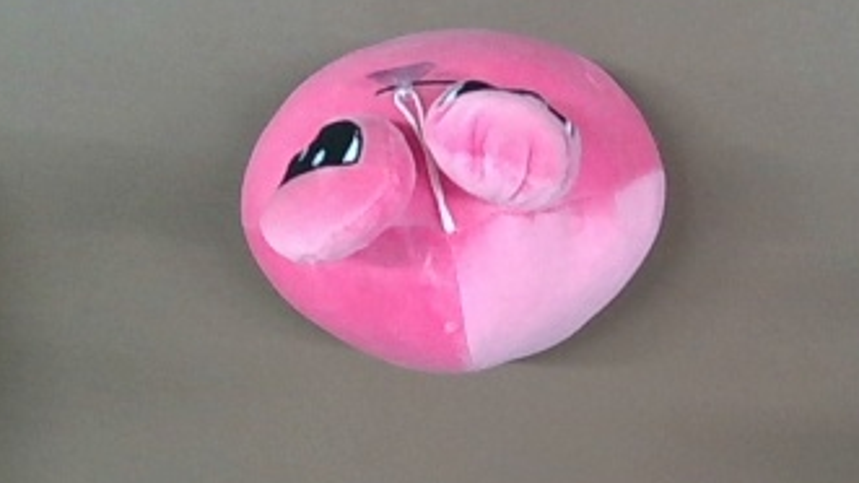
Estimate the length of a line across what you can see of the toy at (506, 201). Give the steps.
Actual size ≈ 18.2 cm
Edge pixels: (242, 201), (663, 201)
Size in pixels = 663 - 242 = 421 px
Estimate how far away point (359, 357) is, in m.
0.558
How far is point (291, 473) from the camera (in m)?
0.581
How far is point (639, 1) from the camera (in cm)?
49.4
